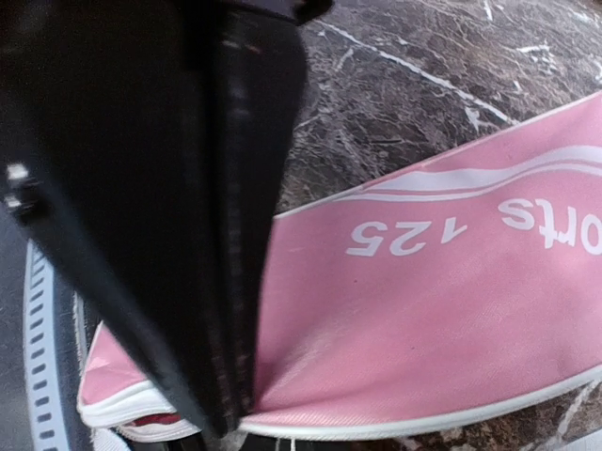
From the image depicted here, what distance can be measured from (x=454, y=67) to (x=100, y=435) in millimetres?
314

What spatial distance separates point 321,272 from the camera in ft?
0.368

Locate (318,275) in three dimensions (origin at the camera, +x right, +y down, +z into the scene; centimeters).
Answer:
(0.9, 1.7, 11.1)

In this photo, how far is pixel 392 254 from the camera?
11.0 centimetres

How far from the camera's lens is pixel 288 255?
12.5 cm

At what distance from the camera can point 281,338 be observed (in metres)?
0.089

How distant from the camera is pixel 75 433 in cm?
12.3

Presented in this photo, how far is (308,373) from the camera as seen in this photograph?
0.247 ft

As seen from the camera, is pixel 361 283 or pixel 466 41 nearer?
pixel 361 283

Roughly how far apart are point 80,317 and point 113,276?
6.80 inches

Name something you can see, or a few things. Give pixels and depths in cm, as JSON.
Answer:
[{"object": "fabric", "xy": [423, 319], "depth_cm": 8.4}]

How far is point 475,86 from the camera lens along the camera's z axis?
0.175 meters

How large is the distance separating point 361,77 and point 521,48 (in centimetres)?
14.4

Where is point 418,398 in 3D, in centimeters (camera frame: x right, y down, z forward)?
(2.9, 4.0, 6.3)

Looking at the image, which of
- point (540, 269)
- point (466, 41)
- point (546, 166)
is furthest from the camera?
point (466, 41)

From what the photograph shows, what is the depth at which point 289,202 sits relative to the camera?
0.165 m

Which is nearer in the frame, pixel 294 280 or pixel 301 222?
pixel 294 280

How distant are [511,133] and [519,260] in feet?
0.309
